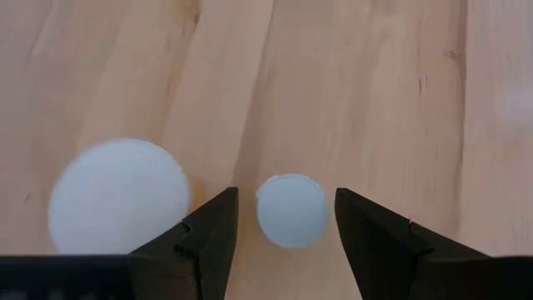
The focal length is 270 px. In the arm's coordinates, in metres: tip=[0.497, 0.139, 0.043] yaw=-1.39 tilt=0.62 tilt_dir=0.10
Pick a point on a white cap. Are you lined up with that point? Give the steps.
White cap: pixel (291, 196)
Spot straight below the gripper: (292, 198)
Offset right in the image ≈ -0.002 m
Offset up in the image ≈ 0.000 m
Image right, in the arm's axes = (cos(yaw), sin(yaw)) = (cos(-1.39), sin(-1.39)) = (0.180, -0.984)
Image up, in the arm's axes = (-sin(yaw), cos(yaw)) = (0.984, 0.180)
Move = offset right × image right + offset up × image up = -0.002 × (0.180, -0.984) + 0.000 × (0.984, 0.180) = (0.000, 0.002) m
Target = tip + move = (0.497, 0.139) + (0.000, 0.002) = (0.497, 0.141) m
Length of the move = √(0.000² + 0.002²) = 0.002 m
Lined up (within 0.02 m)? 0.002 < 0.02, so yes
